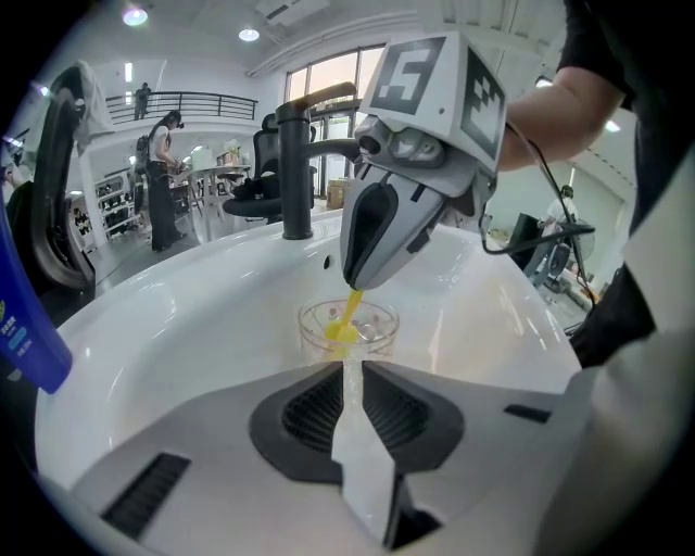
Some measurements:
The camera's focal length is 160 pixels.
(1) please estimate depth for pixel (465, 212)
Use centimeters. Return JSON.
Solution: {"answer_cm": 11.8}
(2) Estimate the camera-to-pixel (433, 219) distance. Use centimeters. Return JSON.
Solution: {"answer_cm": 10.7}
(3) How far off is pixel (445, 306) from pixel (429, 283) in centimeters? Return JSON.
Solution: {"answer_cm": 8.0}
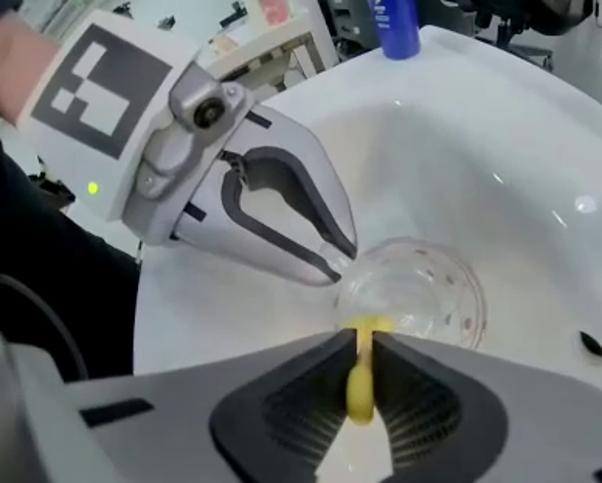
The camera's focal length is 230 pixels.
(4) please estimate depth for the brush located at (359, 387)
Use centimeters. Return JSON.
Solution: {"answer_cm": 9.4}
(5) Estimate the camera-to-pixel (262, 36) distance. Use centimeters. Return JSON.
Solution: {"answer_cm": 50.4}
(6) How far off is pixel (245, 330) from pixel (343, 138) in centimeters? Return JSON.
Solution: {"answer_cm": 20.0}
